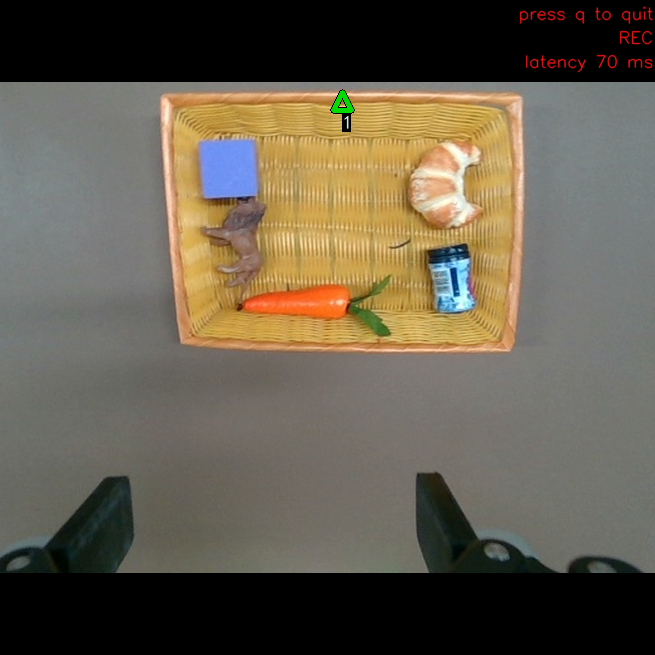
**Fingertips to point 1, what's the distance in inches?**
17.6 in

